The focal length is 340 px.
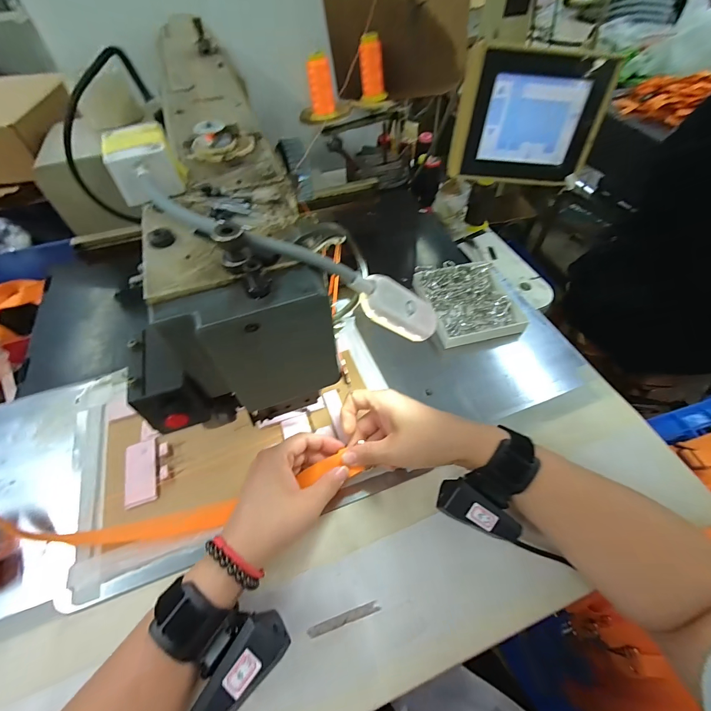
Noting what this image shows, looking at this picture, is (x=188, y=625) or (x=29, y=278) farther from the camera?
(x=29, y=278)

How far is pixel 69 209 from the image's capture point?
55.1 centimetres

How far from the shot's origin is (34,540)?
33.0 centimetres

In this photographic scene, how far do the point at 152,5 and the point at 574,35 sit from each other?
5.638 ft

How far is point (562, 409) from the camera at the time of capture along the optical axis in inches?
16.39

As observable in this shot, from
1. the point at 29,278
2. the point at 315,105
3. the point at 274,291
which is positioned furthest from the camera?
the point at 315,105

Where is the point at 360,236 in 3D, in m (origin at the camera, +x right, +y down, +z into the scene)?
(0.010, -0.234, 0.675)

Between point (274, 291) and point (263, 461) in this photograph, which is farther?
point (263, 461)

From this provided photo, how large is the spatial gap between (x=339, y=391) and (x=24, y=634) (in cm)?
35.0

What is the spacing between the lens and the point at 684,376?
1103 mm

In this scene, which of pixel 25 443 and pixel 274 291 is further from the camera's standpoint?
pixel 25 443

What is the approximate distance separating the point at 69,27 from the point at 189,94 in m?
0.611

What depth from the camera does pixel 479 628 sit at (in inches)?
11.74

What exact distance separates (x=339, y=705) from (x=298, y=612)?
7.1 cm

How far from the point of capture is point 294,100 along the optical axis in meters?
0.860

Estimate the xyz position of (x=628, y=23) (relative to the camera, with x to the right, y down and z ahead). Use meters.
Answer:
(1.075, -1.306, 1.349)

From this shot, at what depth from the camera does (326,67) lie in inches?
28.13

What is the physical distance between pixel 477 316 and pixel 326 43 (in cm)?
75.9

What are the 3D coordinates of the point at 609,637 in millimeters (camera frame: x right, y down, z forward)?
(320, 355, 432)

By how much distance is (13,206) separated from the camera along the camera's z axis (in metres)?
0.607

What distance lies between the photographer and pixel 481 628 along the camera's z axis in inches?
11.75

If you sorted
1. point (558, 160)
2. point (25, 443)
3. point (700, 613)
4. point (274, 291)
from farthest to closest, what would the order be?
point (558, 160)
point (25, 443)
point (700, 613)
point (274, 291)

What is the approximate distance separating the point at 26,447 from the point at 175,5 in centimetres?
92.9
